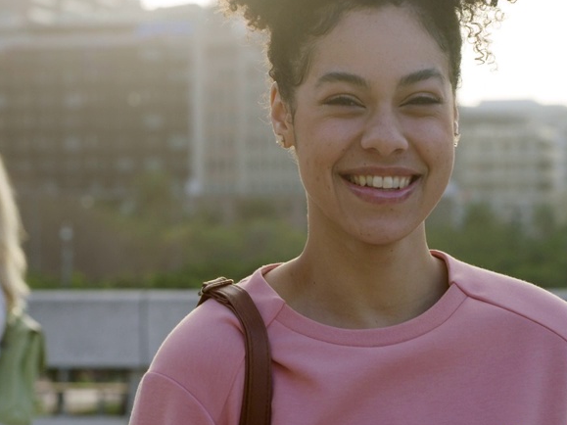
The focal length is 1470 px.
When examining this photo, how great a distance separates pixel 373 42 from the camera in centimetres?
196

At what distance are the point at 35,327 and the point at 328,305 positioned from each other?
3513mm

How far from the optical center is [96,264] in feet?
240

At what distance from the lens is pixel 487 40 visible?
215cm

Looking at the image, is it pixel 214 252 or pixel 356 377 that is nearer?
pixel 356 377

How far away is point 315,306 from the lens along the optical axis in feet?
6.56

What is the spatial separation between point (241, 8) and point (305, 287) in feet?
1.34

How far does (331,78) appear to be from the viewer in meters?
1.97

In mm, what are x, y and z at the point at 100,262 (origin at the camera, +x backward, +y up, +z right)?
(-72995, -2526, -9116)

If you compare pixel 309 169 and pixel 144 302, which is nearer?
pixel 309 169

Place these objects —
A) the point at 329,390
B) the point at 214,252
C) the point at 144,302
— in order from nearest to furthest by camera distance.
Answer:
the point at 329,390
the point at 144,302
the point at 214,252

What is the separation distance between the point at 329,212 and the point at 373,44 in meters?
0.23

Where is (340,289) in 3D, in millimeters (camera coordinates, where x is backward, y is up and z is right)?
(-2001, -104, 76)

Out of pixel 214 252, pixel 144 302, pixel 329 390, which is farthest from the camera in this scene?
pixel 214 252

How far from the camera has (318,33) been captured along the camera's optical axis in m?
1.97

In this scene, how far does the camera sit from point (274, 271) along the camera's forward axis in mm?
2059

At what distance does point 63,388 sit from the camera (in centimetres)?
1177

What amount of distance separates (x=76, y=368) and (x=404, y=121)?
1035 centimetres

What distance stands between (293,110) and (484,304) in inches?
14.4

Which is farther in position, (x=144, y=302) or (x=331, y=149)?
(x=144, y=302)

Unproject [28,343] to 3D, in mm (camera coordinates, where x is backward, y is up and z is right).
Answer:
(-5233, -470, -912)

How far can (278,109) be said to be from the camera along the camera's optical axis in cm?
209

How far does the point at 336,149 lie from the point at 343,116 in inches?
1.8
